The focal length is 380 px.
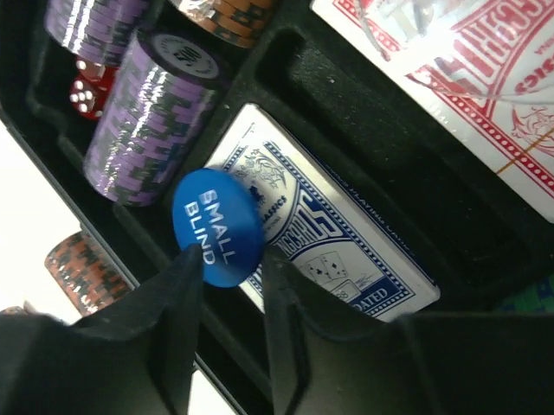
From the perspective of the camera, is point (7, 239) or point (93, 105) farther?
point (7, 239)

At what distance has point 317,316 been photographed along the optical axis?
81 millimetres

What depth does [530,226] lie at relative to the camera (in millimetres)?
108

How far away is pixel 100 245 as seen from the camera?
162 mm

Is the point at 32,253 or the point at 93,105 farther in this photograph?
the point at 32,253

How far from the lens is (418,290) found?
0.126 m

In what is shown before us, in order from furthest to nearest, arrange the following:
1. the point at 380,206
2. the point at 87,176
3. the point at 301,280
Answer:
the point at 87,176 > the point at 380,206 > the point at 301,280

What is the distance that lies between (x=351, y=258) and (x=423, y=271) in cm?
2.3

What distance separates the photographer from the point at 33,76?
0.563 feet

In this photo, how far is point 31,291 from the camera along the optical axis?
1.099ft

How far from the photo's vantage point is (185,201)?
0.488ft

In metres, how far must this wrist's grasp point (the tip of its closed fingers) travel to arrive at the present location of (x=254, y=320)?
0.034

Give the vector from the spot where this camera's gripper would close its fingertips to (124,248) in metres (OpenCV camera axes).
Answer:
(-0.051, 0.000, 0.015)

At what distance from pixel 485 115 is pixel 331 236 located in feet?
0.192

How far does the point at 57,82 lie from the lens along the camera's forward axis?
17.5 centimetres

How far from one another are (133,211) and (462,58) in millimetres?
135

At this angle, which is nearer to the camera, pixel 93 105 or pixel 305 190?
pixel 305 190

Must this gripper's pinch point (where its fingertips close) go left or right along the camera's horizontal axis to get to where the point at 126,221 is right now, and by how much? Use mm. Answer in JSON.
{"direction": "left", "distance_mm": 51}

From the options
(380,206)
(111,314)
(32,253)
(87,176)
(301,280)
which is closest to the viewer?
(111,314)

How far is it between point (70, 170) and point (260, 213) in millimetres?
97

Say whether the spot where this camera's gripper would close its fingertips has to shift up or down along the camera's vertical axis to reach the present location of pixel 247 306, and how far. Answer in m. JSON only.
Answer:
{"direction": "down", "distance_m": 0.025}

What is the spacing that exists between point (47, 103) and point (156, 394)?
0.560 feet

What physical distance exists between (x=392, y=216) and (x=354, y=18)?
63mm

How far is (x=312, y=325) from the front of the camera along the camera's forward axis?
0.071 metres

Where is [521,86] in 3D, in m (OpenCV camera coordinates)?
(0.056, -0.028, 0.092)

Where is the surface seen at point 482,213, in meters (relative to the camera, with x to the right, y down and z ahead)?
(0.065, 0.002, 0.125)

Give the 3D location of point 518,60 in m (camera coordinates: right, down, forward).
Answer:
(0.055, -0.034, 0.090)
